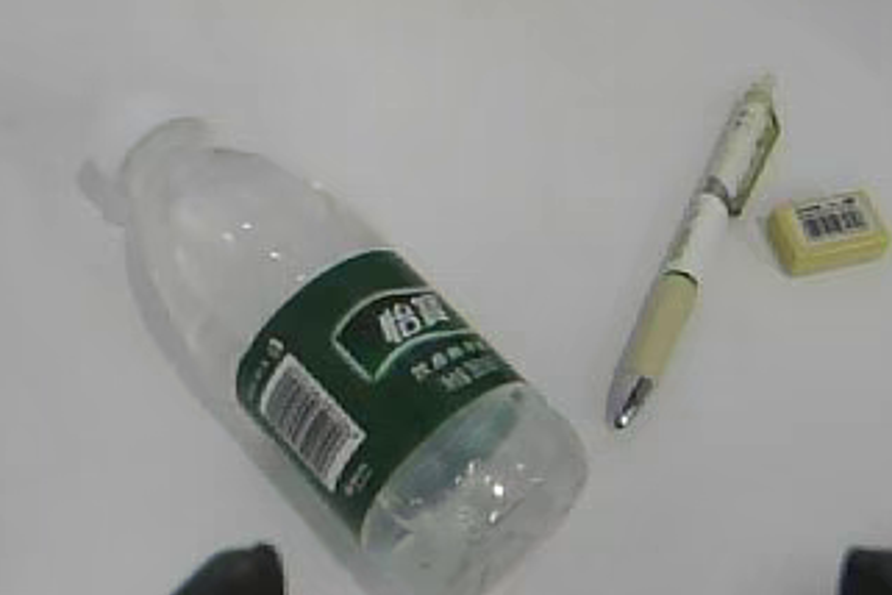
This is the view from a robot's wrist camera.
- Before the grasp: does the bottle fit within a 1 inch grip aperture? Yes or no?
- no
